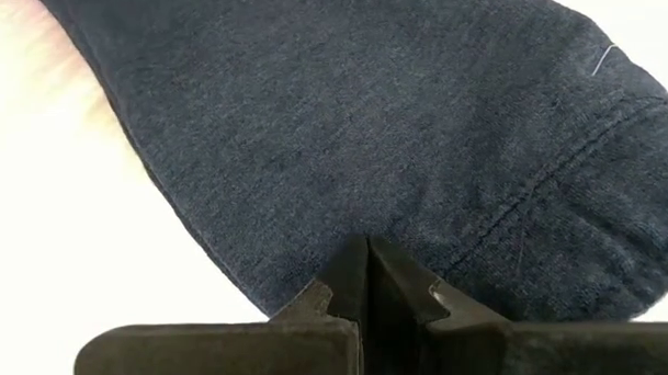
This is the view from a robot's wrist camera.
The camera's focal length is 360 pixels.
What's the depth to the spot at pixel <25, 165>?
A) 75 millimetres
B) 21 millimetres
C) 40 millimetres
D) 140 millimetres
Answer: D
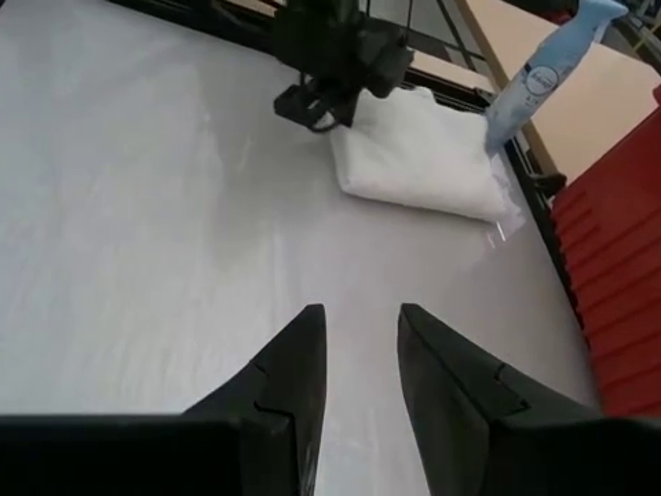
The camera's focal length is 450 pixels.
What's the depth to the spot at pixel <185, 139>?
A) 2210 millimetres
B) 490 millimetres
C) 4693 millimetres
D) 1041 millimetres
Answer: B
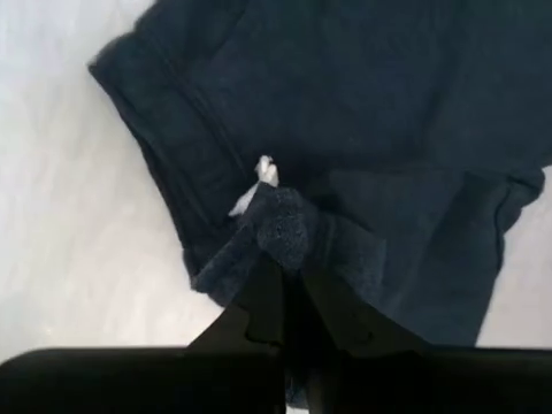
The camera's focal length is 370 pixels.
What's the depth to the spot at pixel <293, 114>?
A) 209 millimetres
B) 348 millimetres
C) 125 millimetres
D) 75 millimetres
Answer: A
